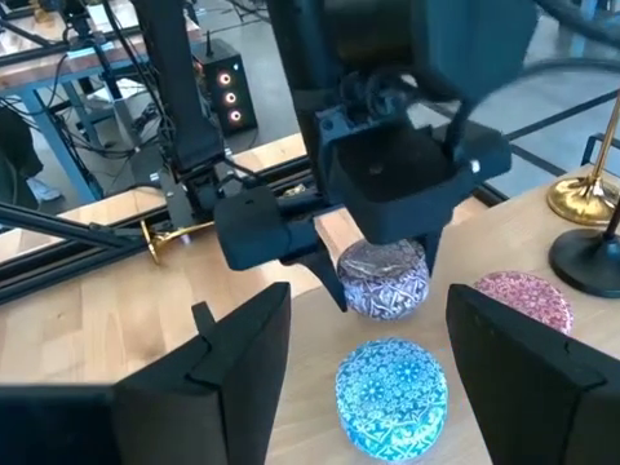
<question>Compared with the spot now at the image centre, does the gold candlestick at (584,198) slip out of the picture later or earlier when the camera turns right?</question>
<answer>later</answer>
<question>A puck slides from the black candlestick at (598,260) horizontally toward the right border of the image. Will it go over the image's central vertical line?</question>
<answer>no</answer>
